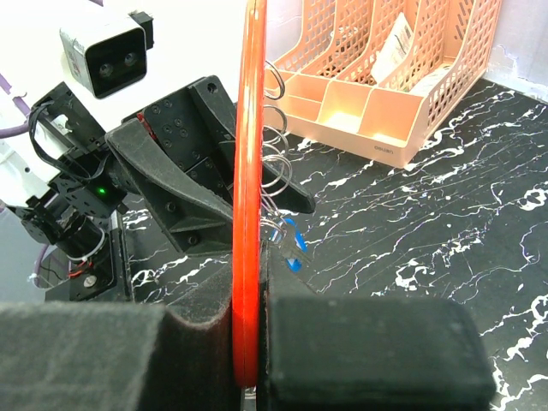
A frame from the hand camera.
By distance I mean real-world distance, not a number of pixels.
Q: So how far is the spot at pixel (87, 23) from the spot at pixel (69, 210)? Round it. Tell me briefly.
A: My estimate is 14 in.
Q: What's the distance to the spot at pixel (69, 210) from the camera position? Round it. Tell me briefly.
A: It's roughly 19 in from the lens.
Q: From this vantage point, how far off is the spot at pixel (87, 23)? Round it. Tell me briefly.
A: It's about 8 in away.
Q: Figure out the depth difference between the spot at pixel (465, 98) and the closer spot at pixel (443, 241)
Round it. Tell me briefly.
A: Just about 7 in.
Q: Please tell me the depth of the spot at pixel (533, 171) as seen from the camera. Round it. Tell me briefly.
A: 18 in, roughly.
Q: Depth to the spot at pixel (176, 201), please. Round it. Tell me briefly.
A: It's about 9 in away.
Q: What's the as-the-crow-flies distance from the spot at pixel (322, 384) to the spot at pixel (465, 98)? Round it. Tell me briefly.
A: Best guess: 27 in.
